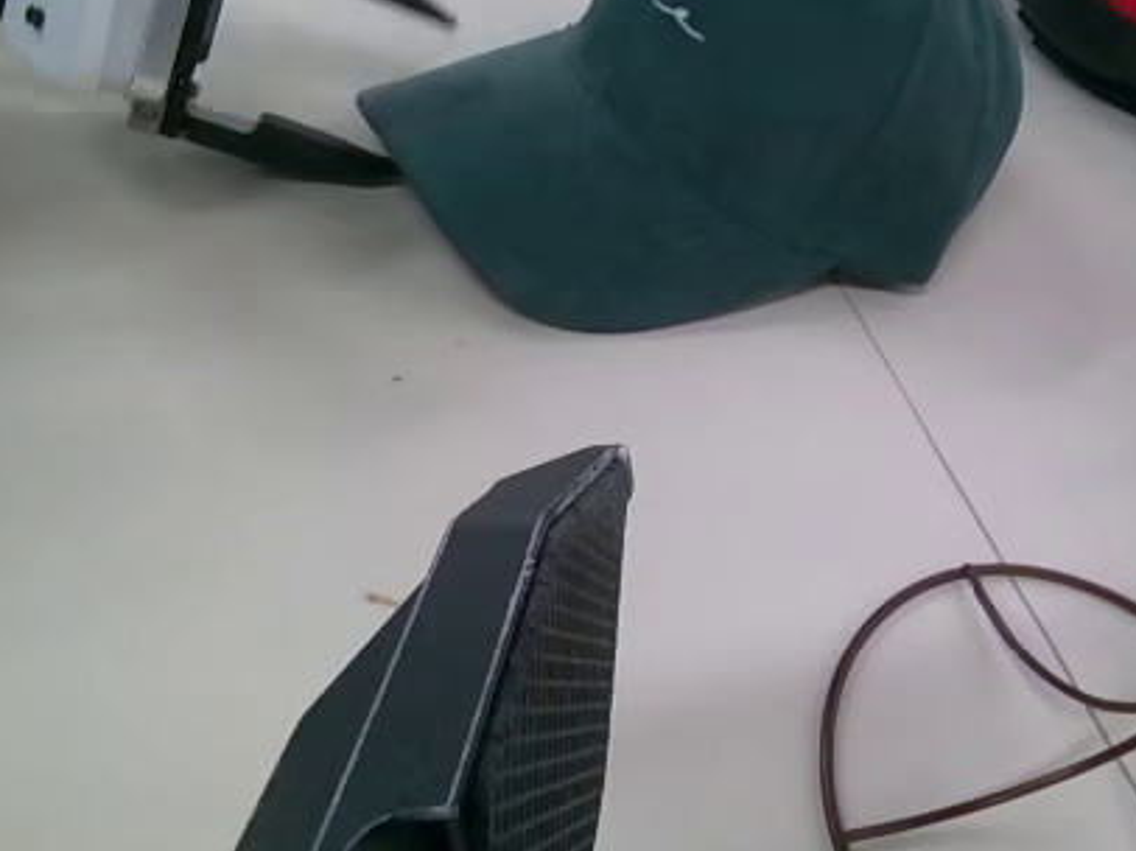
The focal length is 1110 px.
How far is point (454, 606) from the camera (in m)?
0.071
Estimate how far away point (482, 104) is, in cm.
38.6
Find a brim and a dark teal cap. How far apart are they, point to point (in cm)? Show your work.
Brim: at (555, 202), depth ≈ 37.3 cm
Dark teal cap: at (779, 104), depth ≈ 38.0 cm
Offset across the image ≈ 8.3 cm
Depth offset = 38.0 - 37.3 = 0.7 cm
Distance = √(offset across the image² + depth offset²) = √(8.3² + 0.7²) = 8.3 cm
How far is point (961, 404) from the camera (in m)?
0.407
